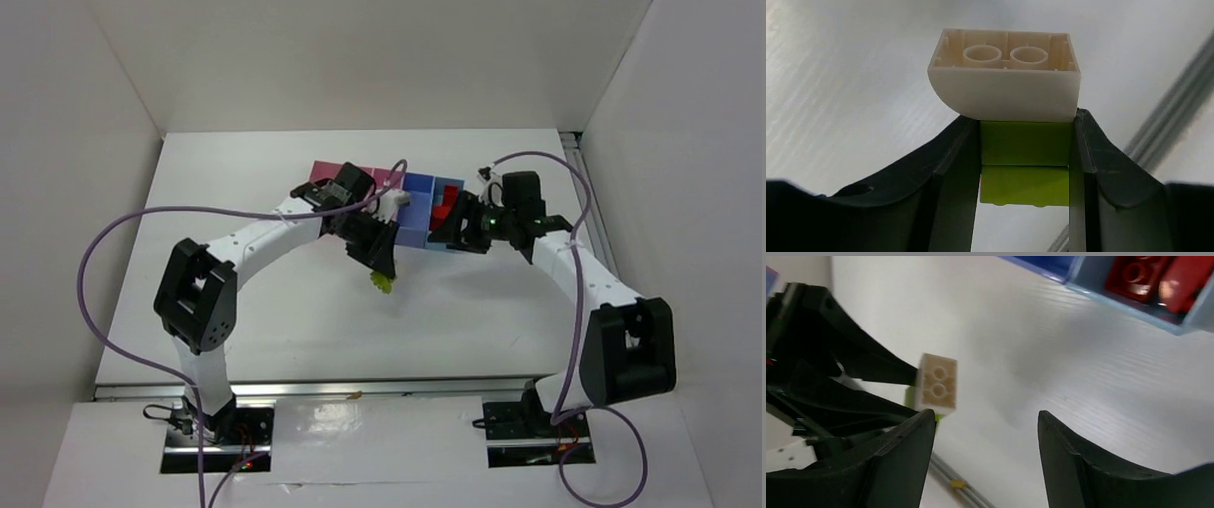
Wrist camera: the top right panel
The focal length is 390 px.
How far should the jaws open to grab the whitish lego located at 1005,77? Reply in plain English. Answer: A gripper closing on the whitish lego located at 1005,77 needs an opening of about 4.7 centimetres.
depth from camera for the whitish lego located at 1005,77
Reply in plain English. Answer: The z-distance from the camera to the whitish lego located at 1005,77 is 12.3 centimetres.
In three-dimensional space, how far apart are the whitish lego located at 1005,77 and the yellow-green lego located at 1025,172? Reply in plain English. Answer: Going straight from the whitish lego located at 1005,77 to the yellow-green lego located at 1025,172 covers 3.9 centimetres.
